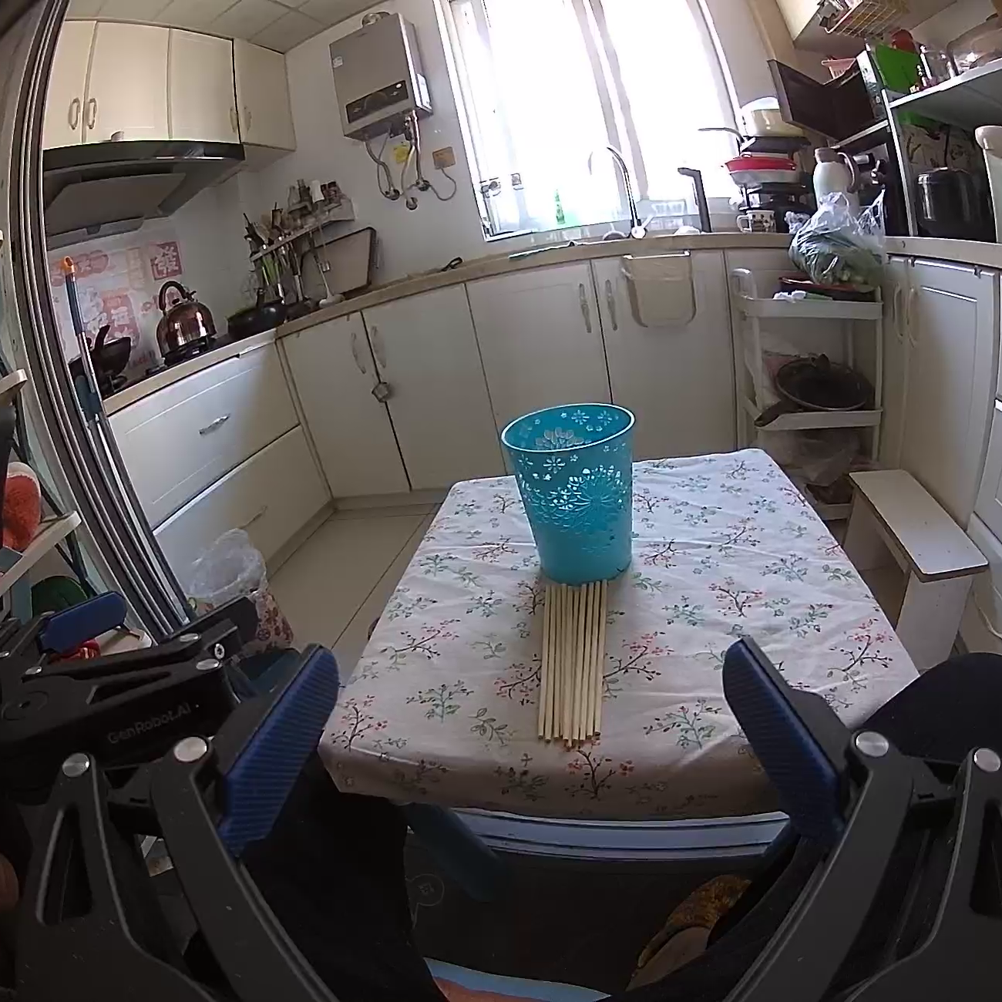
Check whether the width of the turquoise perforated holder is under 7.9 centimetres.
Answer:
Nope
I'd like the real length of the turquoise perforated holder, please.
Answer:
~19.3 centimetres
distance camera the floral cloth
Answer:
~35.8 centimetres
